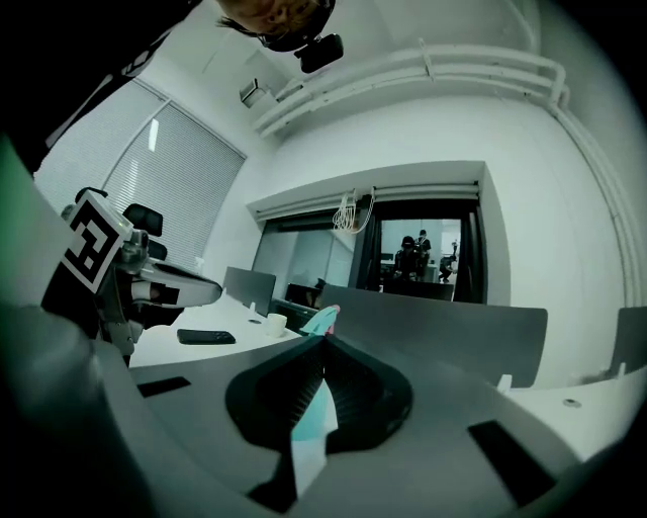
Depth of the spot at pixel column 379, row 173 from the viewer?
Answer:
87.0 cm
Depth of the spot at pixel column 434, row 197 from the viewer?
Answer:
80.3 cm
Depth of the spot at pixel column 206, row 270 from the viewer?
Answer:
135.1 cm
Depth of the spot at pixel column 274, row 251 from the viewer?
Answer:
180.8 cm
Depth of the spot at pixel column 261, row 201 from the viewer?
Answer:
151.4 cm
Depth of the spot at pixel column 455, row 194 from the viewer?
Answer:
73.1 cm
